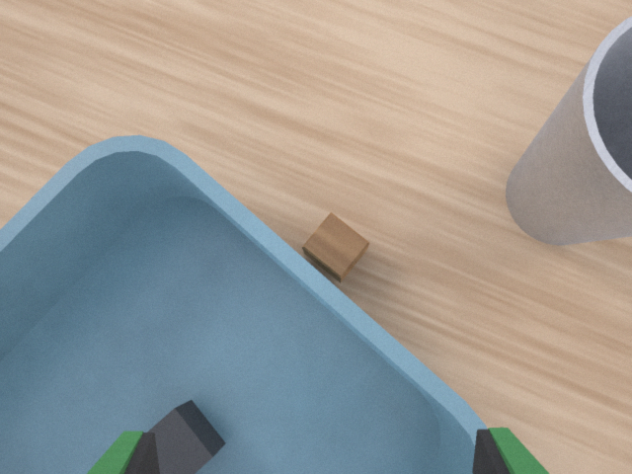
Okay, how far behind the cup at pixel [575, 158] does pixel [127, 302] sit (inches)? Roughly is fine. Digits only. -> 3
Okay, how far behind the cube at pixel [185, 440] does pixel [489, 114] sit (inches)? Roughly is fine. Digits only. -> 2
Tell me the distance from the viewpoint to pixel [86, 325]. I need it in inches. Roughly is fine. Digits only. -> 10
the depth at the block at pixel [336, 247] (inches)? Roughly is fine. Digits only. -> 9
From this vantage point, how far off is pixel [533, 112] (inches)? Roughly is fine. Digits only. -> 10
